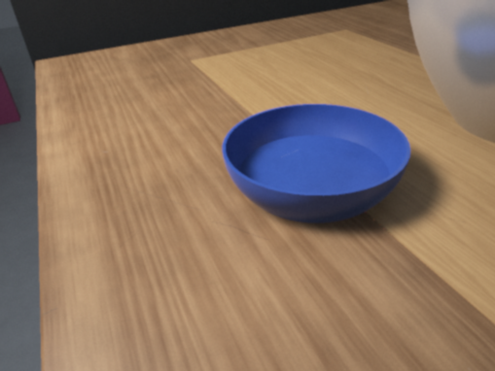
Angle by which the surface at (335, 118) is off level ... 75°
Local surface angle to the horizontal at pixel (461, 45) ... 74°
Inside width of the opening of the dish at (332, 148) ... 12.1 centimetres
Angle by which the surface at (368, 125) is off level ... 77°
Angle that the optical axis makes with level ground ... 35°
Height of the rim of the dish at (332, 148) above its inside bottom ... 2.4 centimetres
